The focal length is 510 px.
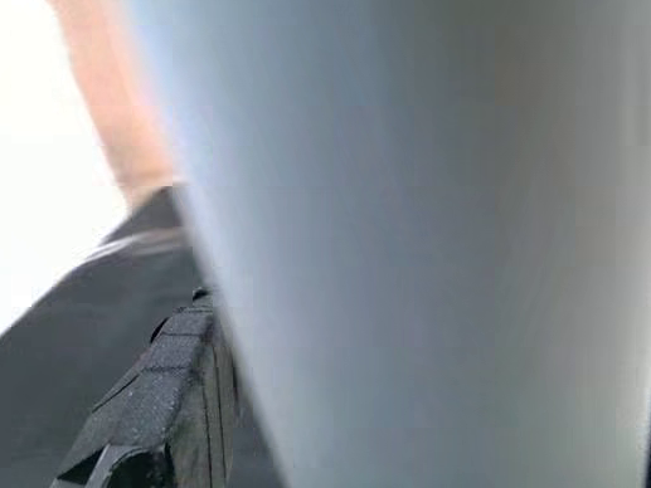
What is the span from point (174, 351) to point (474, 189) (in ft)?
0.17

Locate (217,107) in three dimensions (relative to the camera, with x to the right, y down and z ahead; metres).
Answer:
(-0.010, -0.012, 0.046)

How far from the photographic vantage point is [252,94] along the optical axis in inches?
1.70

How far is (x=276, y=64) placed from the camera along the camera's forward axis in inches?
1.61

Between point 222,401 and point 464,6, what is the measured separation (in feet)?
0.20

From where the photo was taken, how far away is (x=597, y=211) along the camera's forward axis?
4.3 centimetres

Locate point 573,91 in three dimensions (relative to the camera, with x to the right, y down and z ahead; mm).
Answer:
(19, -12, 39)

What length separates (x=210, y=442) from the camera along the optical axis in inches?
2.78

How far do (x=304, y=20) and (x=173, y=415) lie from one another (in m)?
0.05

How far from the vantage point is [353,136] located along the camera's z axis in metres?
0.04

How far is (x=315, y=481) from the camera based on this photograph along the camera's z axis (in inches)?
2.44

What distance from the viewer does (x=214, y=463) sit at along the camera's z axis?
72 mm

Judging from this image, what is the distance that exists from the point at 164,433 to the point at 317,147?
0.04 meters

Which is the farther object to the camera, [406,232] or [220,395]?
[220,395]

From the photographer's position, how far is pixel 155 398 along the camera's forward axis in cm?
6.6

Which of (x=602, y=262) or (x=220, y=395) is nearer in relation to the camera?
(x=602, y=262)

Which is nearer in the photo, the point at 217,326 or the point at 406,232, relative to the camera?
the point at 406,232

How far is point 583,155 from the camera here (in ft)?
0.13

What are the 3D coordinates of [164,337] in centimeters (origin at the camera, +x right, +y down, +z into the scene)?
(-2.4, 1.4, 7.7)
